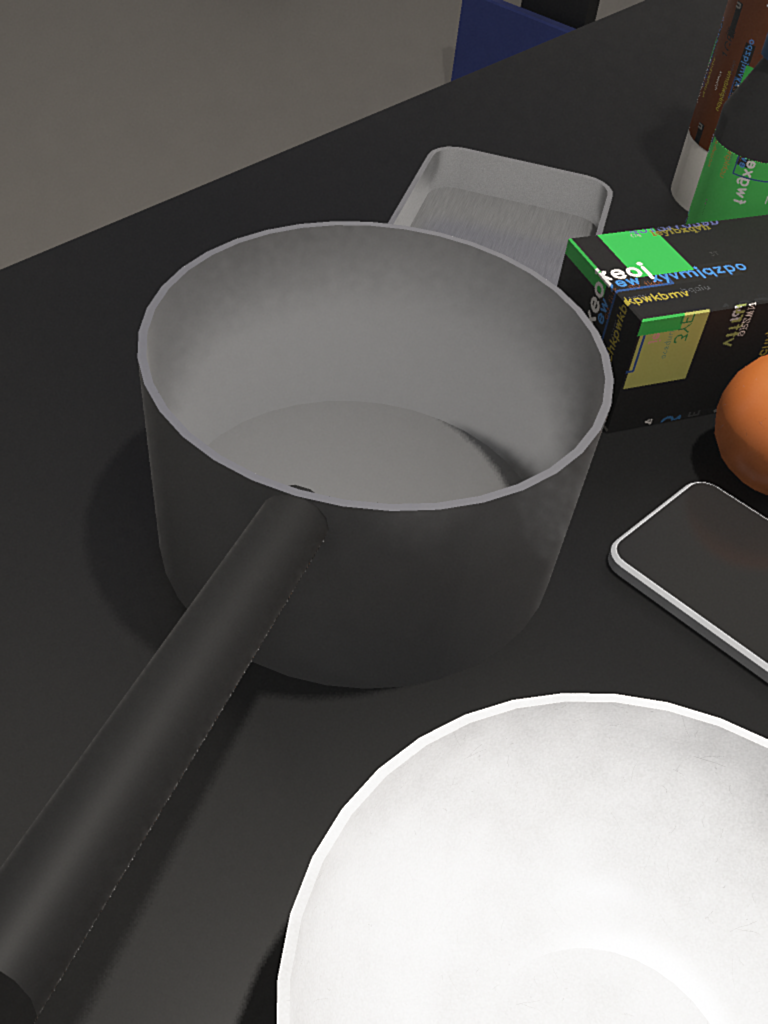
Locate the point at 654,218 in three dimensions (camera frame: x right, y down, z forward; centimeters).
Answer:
(16.8, -18.3, 66.7)

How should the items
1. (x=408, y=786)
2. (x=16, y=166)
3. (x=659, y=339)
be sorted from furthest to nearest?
(x=16, y=166)
(x=659, y=339)
(x=408, y=786)

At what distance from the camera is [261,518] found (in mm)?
317

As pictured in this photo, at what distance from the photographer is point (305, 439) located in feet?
1.584

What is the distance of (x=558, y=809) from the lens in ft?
1.116

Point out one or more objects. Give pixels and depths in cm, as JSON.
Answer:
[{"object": "pot", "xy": [340, 414], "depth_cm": 49.7}]

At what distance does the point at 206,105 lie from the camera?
260.6cm

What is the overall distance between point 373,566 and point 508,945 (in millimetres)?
123

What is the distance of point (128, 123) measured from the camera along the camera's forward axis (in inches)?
98.47

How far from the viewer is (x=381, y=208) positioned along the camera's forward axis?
64.3 centimetres

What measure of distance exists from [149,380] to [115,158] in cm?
221.3

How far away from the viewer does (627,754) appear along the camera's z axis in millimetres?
338

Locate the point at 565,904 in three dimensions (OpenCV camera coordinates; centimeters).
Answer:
(5.7, 12.3, 33.6)

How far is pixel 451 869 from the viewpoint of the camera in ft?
1.073

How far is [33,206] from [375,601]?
2.088 m

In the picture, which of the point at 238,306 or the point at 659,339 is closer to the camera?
the point at 238,306

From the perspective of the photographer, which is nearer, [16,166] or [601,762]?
[601,762]

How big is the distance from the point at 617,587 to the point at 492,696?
0.266 feet
